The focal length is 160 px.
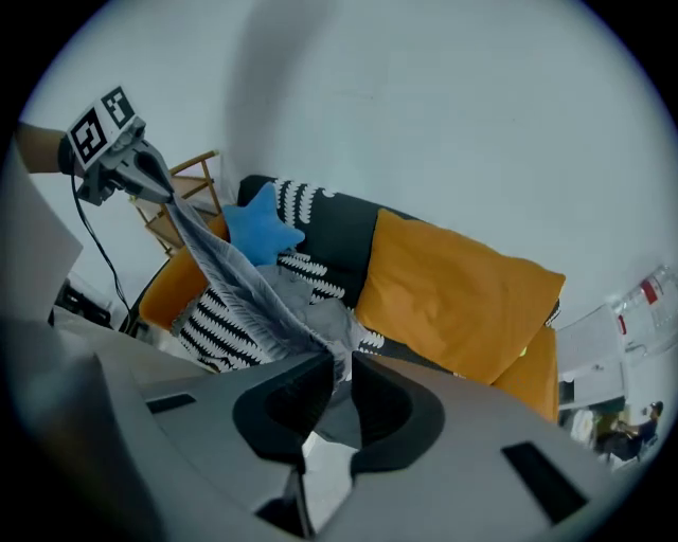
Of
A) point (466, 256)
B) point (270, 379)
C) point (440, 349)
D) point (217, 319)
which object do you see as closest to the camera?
point (270, 379)

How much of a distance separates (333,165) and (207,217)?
83.9 cm

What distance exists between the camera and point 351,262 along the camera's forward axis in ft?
2.13

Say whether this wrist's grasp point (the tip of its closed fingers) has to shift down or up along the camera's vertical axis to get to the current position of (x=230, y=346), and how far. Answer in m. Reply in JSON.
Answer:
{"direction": "down", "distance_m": 0.226}

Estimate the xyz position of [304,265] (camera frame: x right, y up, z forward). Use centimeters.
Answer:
(-16.1, 2.2, 69.3)

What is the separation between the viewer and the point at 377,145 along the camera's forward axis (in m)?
0.39

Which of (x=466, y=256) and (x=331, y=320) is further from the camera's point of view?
(x=331, y=320)

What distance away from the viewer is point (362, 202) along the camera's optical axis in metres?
0.53

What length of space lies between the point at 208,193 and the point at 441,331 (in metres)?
1.26

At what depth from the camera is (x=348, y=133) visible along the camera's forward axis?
38.7cm

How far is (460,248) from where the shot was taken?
1.165 feet

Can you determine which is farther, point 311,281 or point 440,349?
point 311,281

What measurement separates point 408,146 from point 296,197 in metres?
0.42

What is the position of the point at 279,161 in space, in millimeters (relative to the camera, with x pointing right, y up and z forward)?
(-237, 414, 523)

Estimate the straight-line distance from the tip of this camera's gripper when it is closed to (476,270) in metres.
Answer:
0.41

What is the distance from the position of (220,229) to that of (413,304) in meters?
0.81

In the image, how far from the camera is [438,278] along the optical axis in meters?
0.39

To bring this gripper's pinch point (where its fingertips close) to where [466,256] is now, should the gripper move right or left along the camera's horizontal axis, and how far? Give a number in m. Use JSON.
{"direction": "right", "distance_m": 0.320}

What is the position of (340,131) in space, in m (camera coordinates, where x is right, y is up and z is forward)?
(-0.003, 0.407, 0.388)

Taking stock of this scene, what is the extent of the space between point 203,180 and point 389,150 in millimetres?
876

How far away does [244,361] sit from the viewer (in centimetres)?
47.4

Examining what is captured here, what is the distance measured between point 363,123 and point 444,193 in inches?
12.15

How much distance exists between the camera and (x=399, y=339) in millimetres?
498

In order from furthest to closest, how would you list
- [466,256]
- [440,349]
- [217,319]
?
[217,319], [440,349], [466,256]

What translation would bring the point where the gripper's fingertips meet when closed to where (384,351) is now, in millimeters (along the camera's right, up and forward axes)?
(161, -244, 432)

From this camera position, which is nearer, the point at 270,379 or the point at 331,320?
the point at 270,379

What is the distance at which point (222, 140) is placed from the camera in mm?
505
